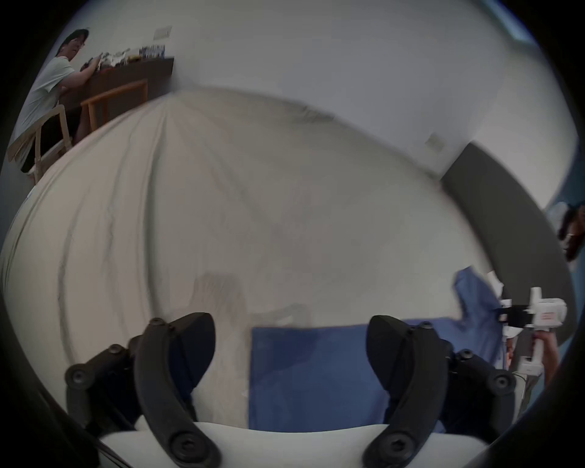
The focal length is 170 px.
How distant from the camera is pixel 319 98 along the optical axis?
85.1 centimetres

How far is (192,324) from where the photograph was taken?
7.2cm

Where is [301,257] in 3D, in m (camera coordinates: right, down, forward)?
(0.012, 0.029, 0.223)

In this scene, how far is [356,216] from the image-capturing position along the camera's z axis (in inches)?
12.31

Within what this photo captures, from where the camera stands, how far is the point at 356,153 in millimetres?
553

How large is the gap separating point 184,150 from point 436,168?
161.4 cm

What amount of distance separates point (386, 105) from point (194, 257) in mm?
1268

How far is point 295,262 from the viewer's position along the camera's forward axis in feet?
0.71

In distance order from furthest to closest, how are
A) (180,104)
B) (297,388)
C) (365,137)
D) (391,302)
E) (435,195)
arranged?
(365,137) > (435,195) > (180,104) > (391,302) > (297,388)

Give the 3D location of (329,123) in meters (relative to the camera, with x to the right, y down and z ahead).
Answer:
(0.176, -0.533, 0.713)

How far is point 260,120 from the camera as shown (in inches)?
19.37

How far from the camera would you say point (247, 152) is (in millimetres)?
341

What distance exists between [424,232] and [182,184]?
1.808 feet

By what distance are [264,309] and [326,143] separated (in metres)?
0.53

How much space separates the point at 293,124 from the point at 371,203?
42.0 cm

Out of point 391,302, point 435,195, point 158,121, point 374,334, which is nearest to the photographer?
point 374,334

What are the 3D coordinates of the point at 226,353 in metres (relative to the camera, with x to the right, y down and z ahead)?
(-0.062, 0.111, 0.130)

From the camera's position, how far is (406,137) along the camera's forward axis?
0.92 meters

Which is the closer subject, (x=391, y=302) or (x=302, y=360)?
(x=302, y=360)

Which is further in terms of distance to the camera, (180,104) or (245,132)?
(180,104)

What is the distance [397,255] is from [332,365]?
230 mm

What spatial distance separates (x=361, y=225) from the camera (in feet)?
0.99

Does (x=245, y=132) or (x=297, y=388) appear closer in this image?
(x=297, y=388)
